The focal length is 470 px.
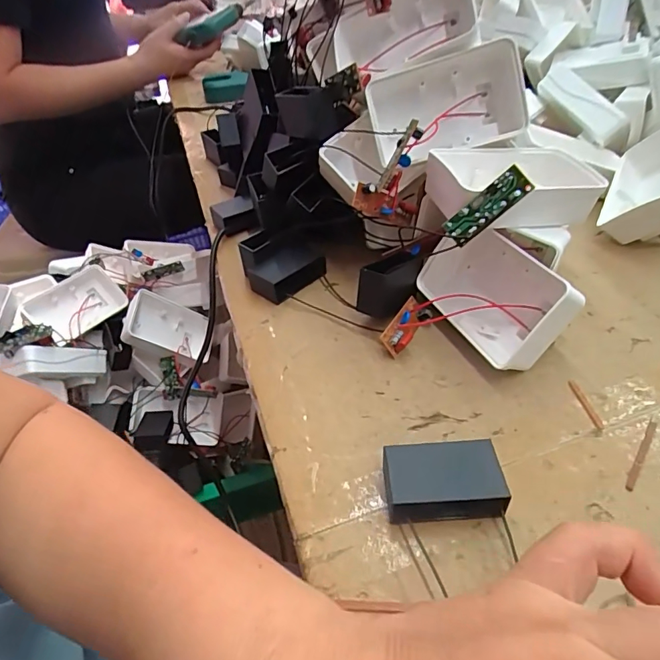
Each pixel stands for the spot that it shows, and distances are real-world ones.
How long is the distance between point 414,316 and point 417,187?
0.089 metres

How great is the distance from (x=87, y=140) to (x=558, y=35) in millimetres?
765

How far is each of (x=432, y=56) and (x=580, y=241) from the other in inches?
6.90

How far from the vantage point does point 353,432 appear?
23.9cm

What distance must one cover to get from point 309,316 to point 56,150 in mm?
777

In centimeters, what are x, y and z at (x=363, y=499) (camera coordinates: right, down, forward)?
(1.5, 7.6, 21.3)

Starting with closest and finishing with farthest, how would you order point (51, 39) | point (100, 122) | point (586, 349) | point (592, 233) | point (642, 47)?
1. point (586, 349)
2. point (592, 233)
3. point (642, 47)
4. point (51, 39)
5. point (100, 122)

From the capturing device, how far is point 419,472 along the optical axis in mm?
201

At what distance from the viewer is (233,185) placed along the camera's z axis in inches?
18.34

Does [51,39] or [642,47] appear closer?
[642,47]

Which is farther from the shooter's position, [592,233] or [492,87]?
[592,233]

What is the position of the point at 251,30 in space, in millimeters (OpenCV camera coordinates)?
(-120, -456, 720)

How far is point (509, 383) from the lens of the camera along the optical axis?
25.9 cm

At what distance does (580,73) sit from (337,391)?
0.435m

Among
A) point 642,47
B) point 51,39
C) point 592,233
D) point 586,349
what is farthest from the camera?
point 51,39

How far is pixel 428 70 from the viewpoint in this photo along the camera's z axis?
0.289 meters

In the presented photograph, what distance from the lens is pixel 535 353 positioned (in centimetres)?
24.8

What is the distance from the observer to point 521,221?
0.268 m

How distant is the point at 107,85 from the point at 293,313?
0.718 metres

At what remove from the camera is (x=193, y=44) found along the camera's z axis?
0.775 metres

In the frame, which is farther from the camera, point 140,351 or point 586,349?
point 140,351

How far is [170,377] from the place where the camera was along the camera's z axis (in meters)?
0.489

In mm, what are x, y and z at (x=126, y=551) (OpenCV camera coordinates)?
(-71, 77, 164)
